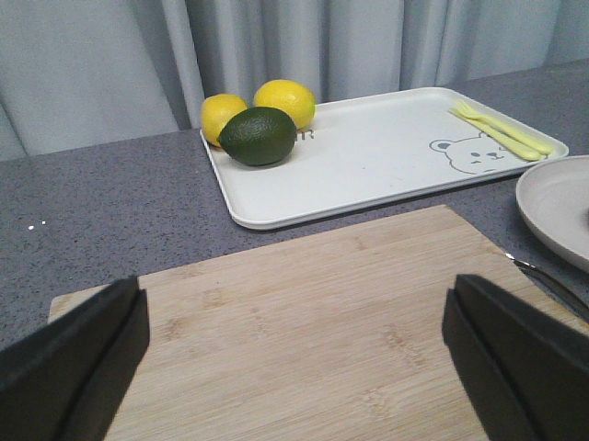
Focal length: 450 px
For a straight-on approach to the wooden cutting board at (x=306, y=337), shift the end effector 0.4 in to the right and 4.2 in down.
From where the picture was taken, the wooden cutting board is about 11.2 in away.
